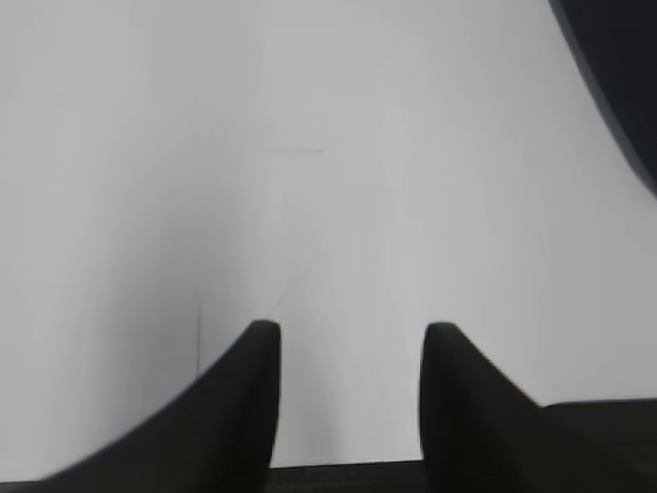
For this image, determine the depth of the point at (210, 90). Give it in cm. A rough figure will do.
39 centimetres
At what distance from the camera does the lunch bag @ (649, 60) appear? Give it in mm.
361 millimetres
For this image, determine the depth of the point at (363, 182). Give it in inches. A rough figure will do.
15 inches
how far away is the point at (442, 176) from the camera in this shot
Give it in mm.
373 millimetres
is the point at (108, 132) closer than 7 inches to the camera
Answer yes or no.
No
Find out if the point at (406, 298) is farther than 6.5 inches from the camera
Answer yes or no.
Yes
